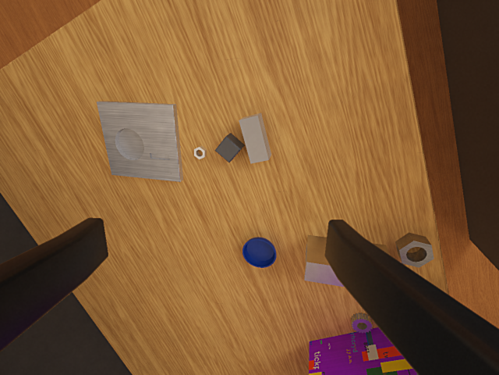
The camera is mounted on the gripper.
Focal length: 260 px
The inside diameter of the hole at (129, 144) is 5cm.
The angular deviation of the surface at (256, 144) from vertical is 90 deg.
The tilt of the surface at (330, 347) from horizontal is 90 deg.
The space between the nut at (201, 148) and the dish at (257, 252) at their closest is 15cm.
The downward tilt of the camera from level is 64 deg.
